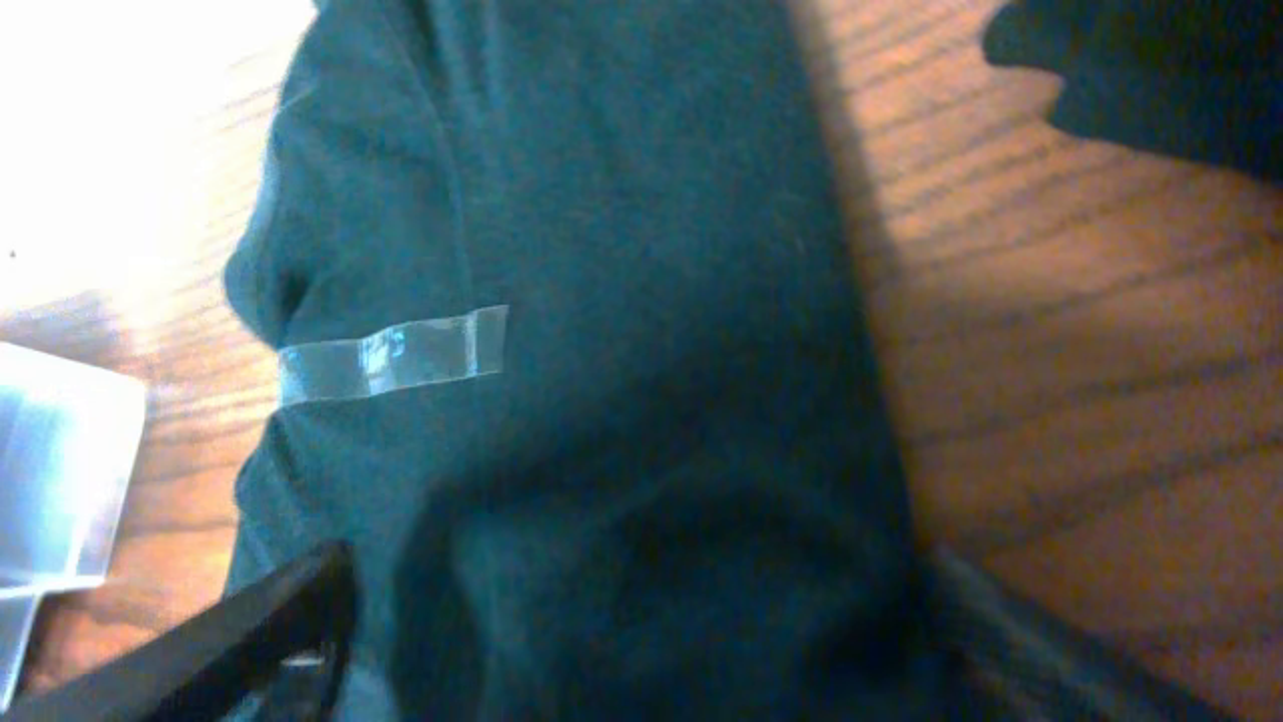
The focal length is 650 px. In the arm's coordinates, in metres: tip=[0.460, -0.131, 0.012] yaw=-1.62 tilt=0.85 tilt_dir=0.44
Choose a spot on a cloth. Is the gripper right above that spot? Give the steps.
Cloth: at (1169, 67)
Spot straight below the gripper: (634, 597)
Offset right in the picture ≈ 0.077 m
Offset up in the picture ≈ 0.067 m
Picture right, in the arm's axes = (cos(yaw), sin(yaw)) = (cos(-1.62), sin(-1.62)) = (-0.049, -0.999)
Picture up, in the arm's axes = (-sin(yaw), cos(yaw)) = (0.999, -0.049)
Move = offset right * picture right + offset up * picture up = 0.077 * (-0.049, -0.999) + 0.067 * (0.999, -0.049) = (0.063, -0.080) m
Target = tip + move = (0.460, -0.131) + (0.063, -0.080) = (0.523, -0.211) m
Length of the move = sqrt(0.063^2 + (-0.080)^2) = 0.102 m
Lined up (within 0.02 m)? 0.102 >= 0.02, so no
